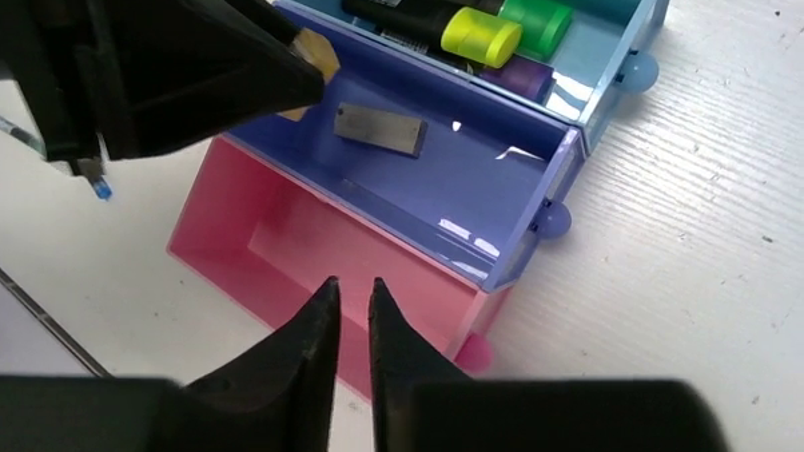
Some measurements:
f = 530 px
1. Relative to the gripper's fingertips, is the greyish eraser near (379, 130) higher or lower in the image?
Higher.
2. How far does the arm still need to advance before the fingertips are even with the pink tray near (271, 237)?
13.2 centimetres.
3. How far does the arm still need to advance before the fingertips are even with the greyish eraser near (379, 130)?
15.5 centimetres.
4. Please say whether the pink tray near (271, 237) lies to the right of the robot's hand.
No.
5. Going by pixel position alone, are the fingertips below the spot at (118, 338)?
No.
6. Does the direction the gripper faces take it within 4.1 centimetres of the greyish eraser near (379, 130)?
No.
